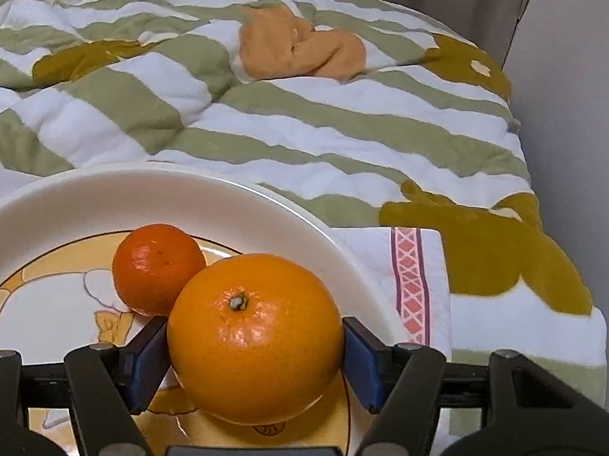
The distance between the camera and the large orange at pixel column 253, row 336 comes out to 11.4 cm.
The real width of the large orange at pixel column 253, row 336 is roughly 5.0 cm.
Measured in 3D, the distance from the large orange at pixel column 253, row 336 to the tiny mandarin at pixel column 157, row 260 is 6.5 cm.
